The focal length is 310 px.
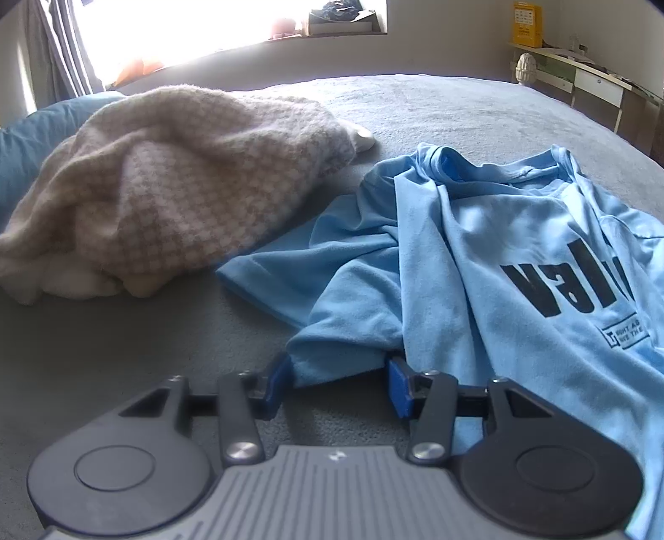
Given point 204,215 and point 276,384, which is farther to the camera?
point 204,215

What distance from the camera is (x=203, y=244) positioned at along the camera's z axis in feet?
0.670

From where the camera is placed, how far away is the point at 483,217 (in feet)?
0.628

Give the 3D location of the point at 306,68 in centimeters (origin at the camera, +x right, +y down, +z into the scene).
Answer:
(-12.2, -95.5, 123.8)

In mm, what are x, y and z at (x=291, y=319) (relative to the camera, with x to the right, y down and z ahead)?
(-22, 27, 168)

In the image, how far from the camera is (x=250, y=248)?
220 millimetres

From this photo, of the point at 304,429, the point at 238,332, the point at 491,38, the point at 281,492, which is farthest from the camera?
the point at 491,38

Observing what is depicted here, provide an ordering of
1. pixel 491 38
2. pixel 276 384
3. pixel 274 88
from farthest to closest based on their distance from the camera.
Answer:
pixel 491 38
pixel 274 88
pixel 276 384

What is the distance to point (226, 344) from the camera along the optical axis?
0.165 meters

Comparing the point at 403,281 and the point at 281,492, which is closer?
the point at 281,492

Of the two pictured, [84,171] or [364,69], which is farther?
[364,69]

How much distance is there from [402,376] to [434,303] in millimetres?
47

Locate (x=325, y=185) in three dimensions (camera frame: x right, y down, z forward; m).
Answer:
(-0.006, -0.078, 0.278)

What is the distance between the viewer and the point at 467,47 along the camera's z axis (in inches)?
45.75

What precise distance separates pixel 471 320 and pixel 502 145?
1.084ft

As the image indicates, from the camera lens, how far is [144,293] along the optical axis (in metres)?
0.192

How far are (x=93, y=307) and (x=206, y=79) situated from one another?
1.424 metres

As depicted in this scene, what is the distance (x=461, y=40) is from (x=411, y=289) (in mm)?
1660

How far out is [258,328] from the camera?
0.173 m

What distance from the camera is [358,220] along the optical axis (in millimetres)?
217

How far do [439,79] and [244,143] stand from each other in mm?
732

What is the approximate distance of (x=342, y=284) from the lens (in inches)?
6.00

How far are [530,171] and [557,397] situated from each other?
260 mm
